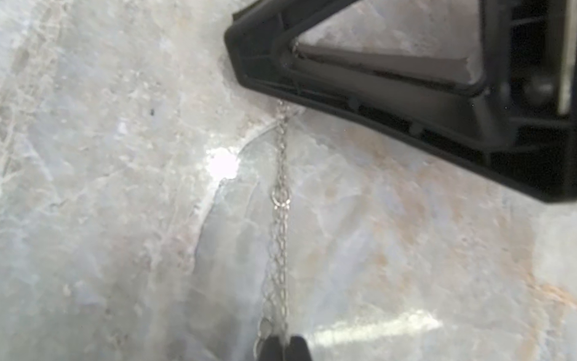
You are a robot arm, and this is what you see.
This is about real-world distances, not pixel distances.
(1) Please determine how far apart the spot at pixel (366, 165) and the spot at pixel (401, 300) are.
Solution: That's roughly 1.3 inches.
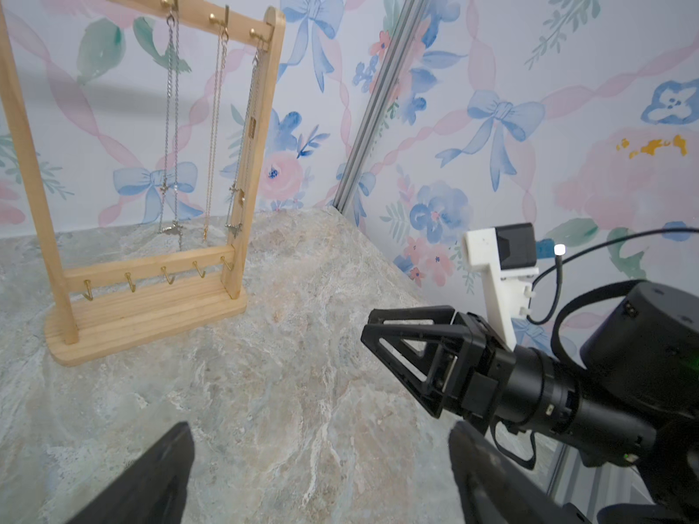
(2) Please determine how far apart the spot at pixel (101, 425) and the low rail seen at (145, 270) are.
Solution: That's roughly 6.5 inches.
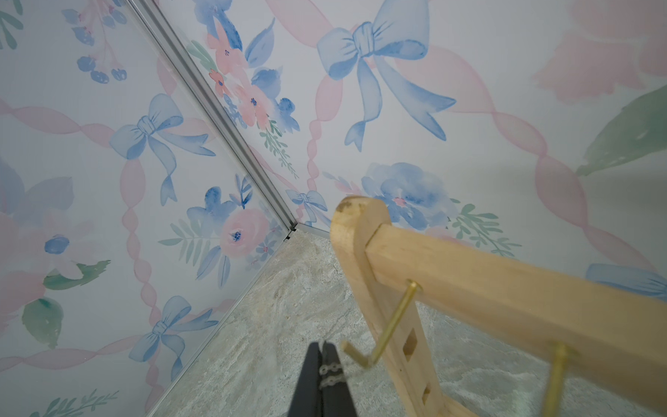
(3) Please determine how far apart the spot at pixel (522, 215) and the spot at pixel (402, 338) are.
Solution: That's roughly 10.3 inches.
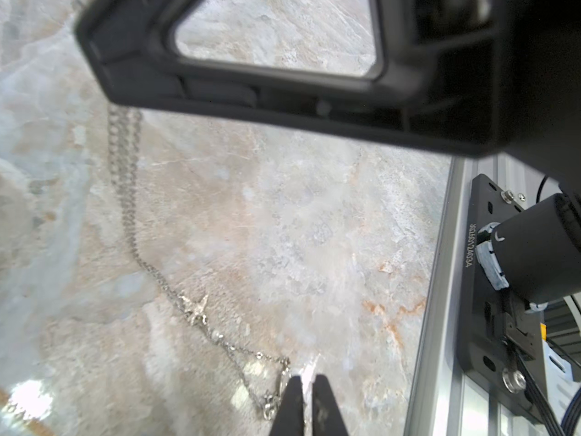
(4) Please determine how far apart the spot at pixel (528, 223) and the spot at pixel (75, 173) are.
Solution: That's roughly 10.8 inches.
